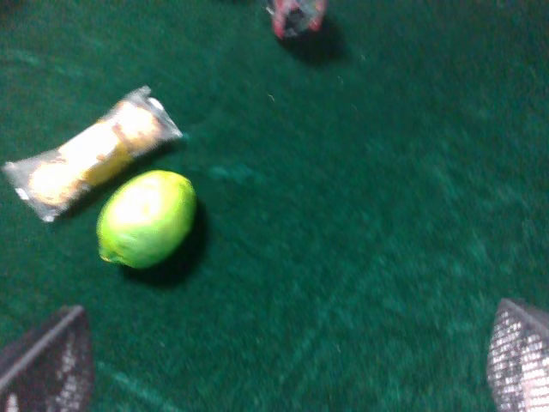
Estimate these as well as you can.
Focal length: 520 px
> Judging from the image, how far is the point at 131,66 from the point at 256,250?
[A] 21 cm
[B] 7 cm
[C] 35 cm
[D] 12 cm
A
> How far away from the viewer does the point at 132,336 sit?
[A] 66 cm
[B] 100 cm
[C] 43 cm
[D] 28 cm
C
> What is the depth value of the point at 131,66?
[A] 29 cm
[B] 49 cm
B
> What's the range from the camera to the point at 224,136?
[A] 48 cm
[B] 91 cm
A
